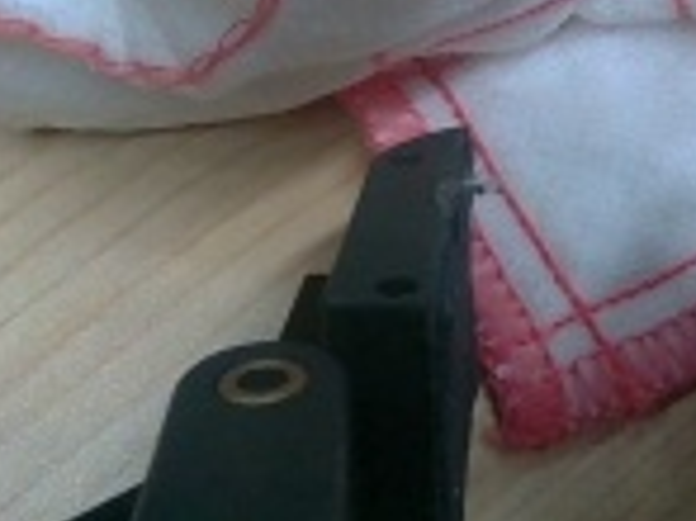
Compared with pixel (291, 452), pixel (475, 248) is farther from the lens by 32 millimeters.
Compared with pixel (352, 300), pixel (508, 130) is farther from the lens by 41 millimeters.
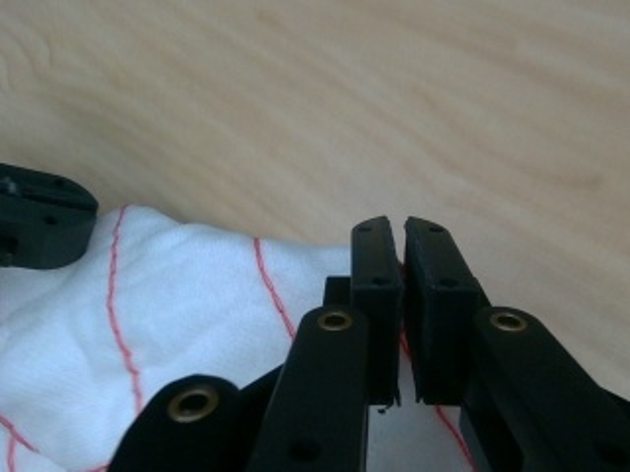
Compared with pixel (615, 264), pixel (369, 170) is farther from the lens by 42 millimeters.
